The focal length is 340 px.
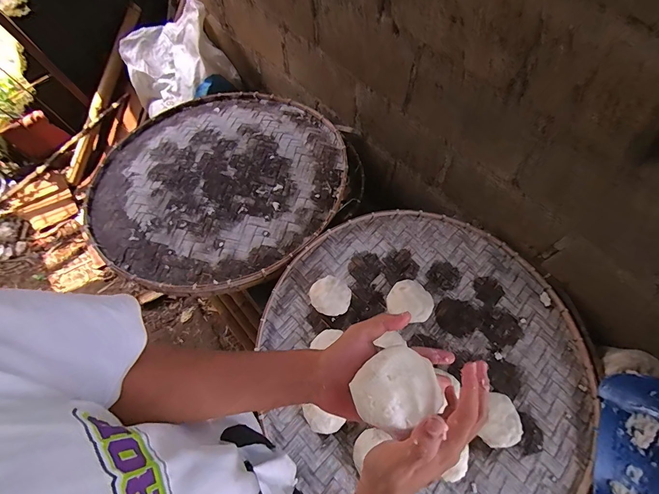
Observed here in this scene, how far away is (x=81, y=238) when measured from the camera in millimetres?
1476

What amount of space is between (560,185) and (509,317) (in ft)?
1.022

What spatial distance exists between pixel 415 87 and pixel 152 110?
1.099 meters

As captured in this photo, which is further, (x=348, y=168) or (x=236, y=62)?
(x=236, y=62)

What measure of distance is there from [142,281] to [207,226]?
0.635 feet

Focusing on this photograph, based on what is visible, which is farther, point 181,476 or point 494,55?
point 494,55

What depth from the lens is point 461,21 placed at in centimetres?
60.5

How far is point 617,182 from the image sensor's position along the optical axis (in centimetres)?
58.1

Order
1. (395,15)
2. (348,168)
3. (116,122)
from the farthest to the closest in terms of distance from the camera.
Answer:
(116,122), (348,168), (395,15)

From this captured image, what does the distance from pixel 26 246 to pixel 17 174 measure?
14.22 inches

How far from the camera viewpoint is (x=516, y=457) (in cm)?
66.5

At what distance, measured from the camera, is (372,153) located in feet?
3.564

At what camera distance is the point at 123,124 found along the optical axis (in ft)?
4.982

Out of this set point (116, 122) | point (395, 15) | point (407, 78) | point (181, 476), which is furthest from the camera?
point (116, 122)

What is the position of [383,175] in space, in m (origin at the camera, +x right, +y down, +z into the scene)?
(0.177, -0.233, 1.124)

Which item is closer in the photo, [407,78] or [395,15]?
[395,15]

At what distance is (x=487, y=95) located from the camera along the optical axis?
0.661 m

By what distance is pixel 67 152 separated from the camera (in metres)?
1.479

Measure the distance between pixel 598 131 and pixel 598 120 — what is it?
0.061 feet

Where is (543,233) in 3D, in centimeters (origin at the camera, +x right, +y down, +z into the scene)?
(48.7, -3.0, 78.1)

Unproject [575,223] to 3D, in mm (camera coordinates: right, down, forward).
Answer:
(502, -49, 700)

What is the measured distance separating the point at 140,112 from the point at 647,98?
5.397 ft

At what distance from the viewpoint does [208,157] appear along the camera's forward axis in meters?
0.956
